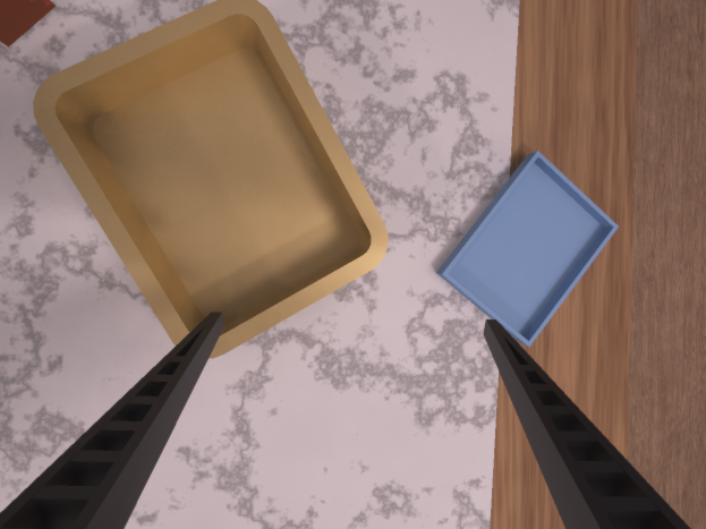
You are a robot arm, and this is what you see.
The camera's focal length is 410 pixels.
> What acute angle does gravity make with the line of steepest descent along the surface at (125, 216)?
approximately 1 deg
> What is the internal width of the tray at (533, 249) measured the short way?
approximately 2.5 in
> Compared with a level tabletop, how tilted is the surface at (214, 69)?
approximately 1 deg
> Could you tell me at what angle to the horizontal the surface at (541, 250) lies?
approximately 0 deg
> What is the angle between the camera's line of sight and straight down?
approximately 8 deg
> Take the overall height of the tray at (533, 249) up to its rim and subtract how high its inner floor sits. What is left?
approximately 0.3 in
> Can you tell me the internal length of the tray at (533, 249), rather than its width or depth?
approximately 3.4 in
